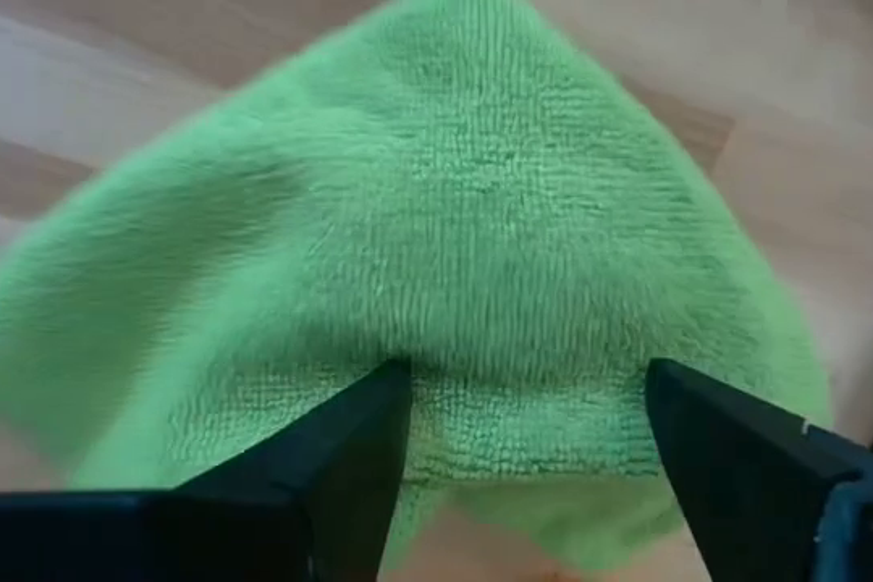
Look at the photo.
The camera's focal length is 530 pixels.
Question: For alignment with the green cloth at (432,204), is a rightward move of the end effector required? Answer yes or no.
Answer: no

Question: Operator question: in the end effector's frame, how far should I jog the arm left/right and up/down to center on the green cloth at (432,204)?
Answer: It's 22 mm to the left and 35 mm up.

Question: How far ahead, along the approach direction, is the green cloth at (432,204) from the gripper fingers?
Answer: 13 mm or so.

